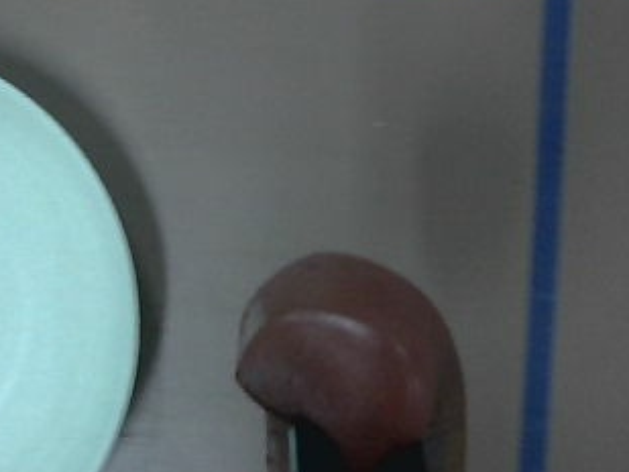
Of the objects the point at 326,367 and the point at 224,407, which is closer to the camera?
the point at 326,367

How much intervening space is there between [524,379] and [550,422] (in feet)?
0.060

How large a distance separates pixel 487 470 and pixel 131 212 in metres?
0.161

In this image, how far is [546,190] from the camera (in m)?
0.348

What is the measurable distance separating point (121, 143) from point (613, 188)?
0.597ft

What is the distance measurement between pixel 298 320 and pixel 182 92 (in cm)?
21.1

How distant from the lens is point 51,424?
34.8 centimetres

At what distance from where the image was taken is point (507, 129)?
13.63 inches

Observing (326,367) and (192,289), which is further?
(192,289)

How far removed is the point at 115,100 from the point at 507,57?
0.479 ft

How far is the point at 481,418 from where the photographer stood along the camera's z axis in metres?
0.355

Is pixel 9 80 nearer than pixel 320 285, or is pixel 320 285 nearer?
pixel 320 285

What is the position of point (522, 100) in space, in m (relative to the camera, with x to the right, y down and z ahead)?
(0.076, -0.050, 0.345)

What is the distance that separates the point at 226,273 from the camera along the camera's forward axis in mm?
350

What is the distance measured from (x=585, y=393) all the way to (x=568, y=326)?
0.025m

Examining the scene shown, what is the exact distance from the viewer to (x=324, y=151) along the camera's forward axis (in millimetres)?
347

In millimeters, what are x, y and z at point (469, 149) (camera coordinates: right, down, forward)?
(57, -32, 347)

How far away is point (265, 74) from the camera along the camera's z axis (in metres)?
0.344

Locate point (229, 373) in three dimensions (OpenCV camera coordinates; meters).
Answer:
(-0.032, 0.050, 0.353)

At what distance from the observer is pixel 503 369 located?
1.159 feet

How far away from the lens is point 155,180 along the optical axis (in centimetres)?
34.7
